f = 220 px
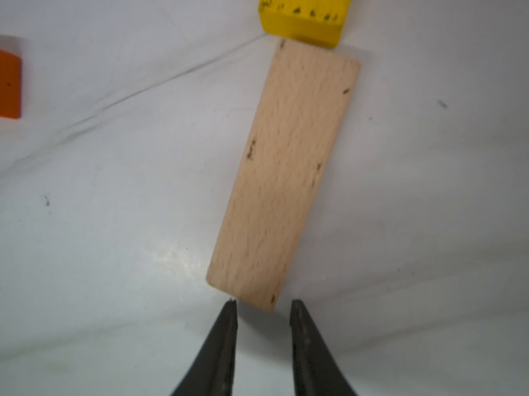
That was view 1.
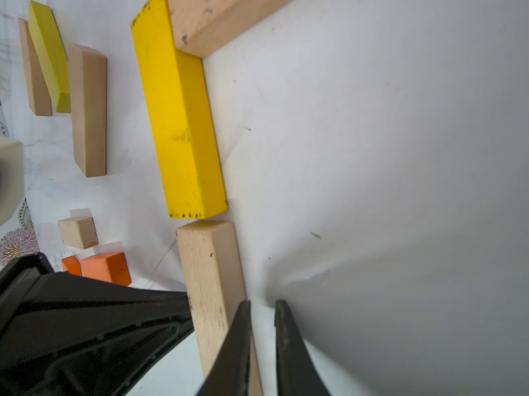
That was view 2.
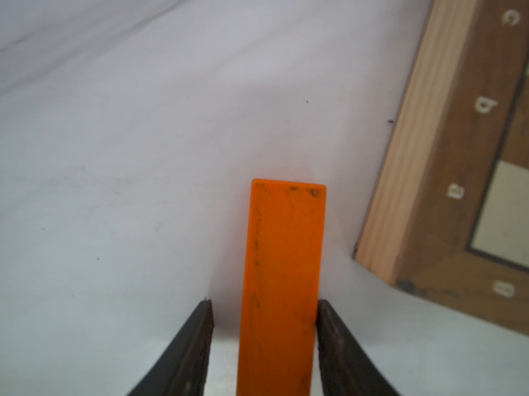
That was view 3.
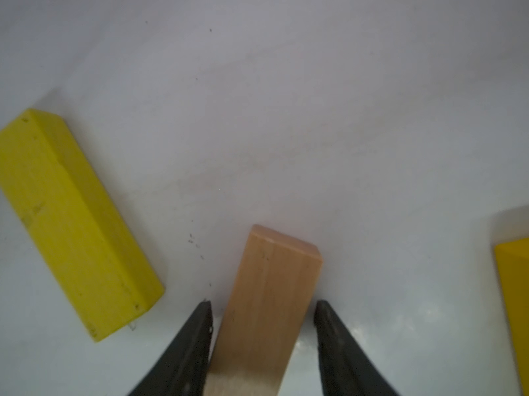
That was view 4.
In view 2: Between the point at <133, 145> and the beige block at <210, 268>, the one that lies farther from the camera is the point at <133, 145>.
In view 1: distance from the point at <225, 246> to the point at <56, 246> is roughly 93 mm
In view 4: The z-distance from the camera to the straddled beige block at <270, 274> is 77 mm.
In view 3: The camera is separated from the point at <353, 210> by 95 mm.
